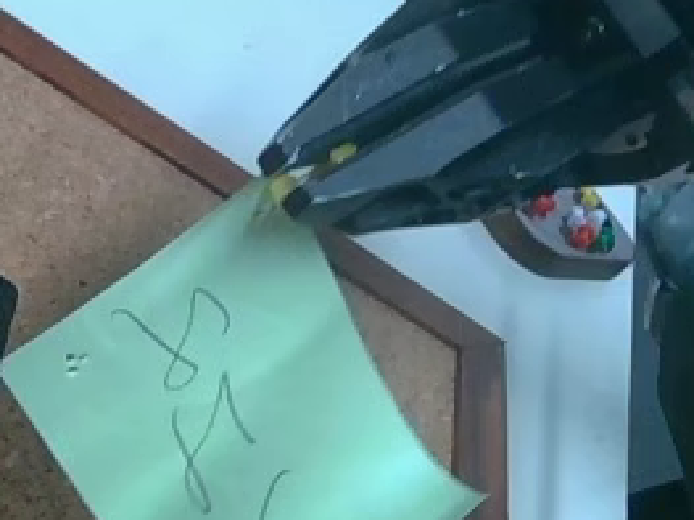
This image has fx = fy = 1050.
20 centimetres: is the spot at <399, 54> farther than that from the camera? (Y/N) N.
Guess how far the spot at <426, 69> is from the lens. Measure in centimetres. Around 15.3 centimetres.
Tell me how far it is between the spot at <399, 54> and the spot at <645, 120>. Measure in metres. Straight line: 0.046 metres.
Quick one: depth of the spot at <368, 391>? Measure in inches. That's 6.1 inches.
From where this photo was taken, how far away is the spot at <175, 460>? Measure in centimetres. I'd estimate 14.4 centimetres.
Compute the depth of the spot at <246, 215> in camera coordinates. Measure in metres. The camera is 0.159 metres from the spot at <246, 215>.
